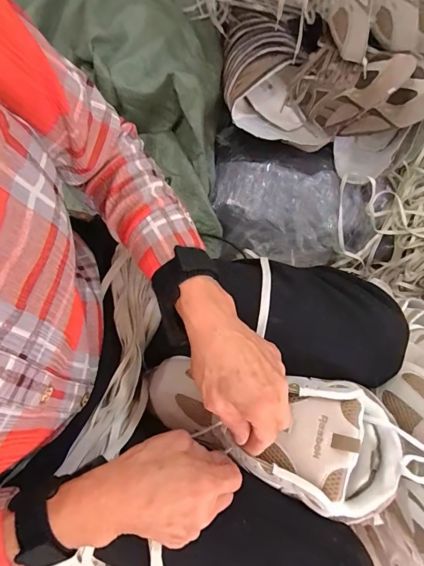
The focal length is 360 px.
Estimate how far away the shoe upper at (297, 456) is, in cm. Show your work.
Opposite edges: (163, 361), (395, 496)
True span ≈ 25.5 cm
Apparent span = √((395 − 163)² + (496 − 361)²) = 268 px
Depth = focal length × true span / apparent span = 360 × 25.5 / 268 = 34.3 cm
